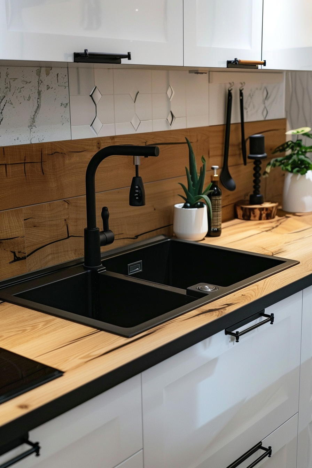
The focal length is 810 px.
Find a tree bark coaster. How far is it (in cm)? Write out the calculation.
Pixel: (256, 211)
Opposite edges: (235, 210), (276, 211)
Apparent size = sqrt((276 - 235)^2 + (211 - 210)^2) = 41 px
Actual size: about 12.2 cm
Distance = focal length * actual size / apparent size = 810 * 12.2 / 41 = 241.0 cm
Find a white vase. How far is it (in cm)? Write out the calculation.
Pixel: (190, 223)
Opposite edges: (174, 209), (205, 235)
Apparent size = sqrt((205 - 174)^2 + (235 - 209)^2) = 40 px
Actual size: about 10.8 cm
Distance = focal length * actual size / apparent size = 810 * 10.8 / 40 = 218.7 cm
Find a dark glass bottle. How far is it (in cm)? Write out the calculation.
Pixel: (215, 206)
Opposite edges: (215, 236), (216, 165)
Apparent size = sqrt((216 - 215)^2 + (236 - 165)^2) = 71 px
Actual size: about 19.5 cm
Distance = focal length * actual size / apparent size = 810 * 19.5 / 71 = 222.5 cm
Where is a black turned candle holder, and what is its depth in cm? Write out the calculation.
Pixel: (257, 166)
Opposite edges: (256, 204), (257, 134)
Apparent size = sqrt((257 - 256)^2 + (204 - 134)^2) = 70 px
Actual size: about 20.7 cm
Distance = focal length * actual size / apparent size = 810 * 20.7 / 70 = 239.5 cm
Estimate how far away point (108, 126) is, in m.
2.026
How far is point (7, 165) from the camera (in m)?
1.816
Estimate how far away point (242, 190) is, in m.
2.477
